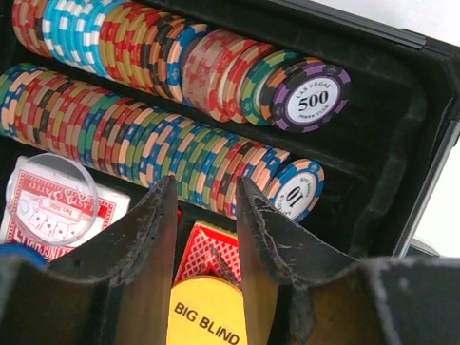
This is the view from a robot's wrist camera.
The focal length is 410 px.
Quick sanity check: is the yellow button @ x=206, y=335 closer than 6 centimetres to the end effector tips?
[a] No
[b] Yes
a
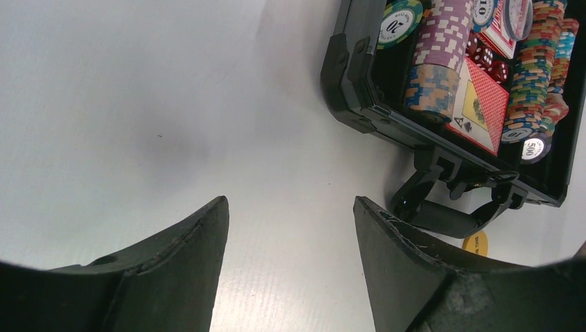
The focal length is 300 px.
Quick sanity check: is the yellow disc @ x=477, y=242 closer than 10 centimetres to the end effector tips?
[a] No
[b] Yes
a
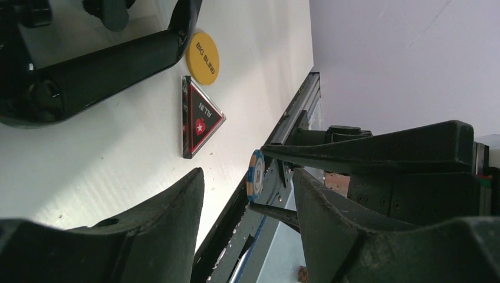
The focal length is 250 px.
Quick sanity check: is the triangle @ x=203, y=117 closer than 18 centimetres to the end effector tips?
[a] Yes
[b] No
a
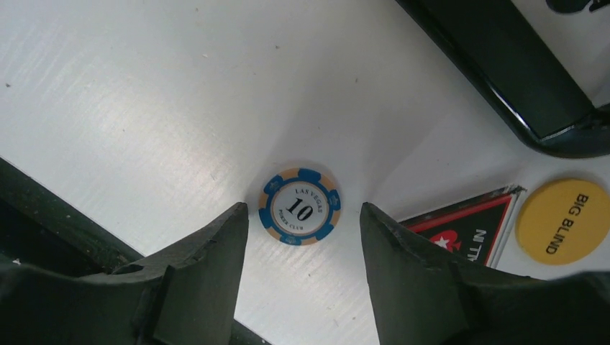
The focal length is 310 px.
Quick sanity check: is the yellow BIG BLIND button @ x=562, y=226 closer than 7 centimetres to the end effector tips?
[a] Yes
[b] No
b
